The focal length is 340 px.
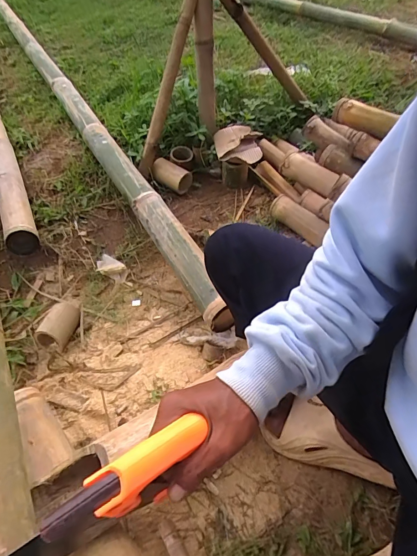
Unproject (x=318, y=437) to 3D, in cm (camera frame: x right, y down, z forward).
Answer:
(17.5, 25.3, 57.3)

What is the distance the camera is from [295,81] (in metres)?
1.14

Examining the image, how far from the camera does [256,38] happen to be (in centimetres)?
96.6

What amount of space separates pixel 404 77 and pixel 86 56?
135.7 cm

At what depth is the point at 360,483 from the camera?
0.59m

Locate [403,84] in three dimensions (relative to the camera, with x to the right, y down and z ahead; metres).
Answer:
(0.774, -0.773, 1.346)

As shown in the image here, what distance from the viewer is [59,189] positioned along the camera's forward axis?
1058 mm

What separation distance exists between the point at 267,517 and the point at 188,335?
348 millimetres

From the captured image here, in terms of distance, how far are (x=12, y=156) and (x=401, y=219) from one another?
1179mm

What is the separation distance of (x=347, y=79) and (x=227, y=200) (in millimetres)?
737

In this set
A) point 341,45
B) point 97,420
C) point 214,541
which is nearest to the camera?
point 214,541

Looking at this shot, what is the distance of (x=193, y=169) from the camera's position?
1110 mm

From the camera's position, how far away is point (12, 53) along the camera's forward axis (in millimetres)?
1577

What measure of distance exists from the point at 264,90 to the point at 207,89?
0.27 m

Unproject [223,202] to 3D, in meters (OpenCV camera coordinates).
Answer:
(0.046, -0.240, 1.072)

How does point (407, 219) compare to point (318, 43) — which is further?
point (318, 43)

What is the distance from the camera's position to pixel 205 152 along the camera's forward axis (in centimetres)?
107.9

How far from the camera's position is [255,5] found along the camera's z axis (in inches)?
66.82

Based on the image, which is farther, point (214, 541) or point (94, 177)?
point (94, 177)

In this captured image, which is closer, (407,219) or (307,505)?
(407,219)

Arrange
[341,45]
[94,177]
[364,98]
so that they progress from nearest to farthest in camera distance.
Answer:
[94,177]
[364,98]
[341,45]

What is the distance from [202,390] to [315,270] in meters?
0.17

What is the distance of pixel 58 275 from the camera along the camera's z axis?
90.9 cm
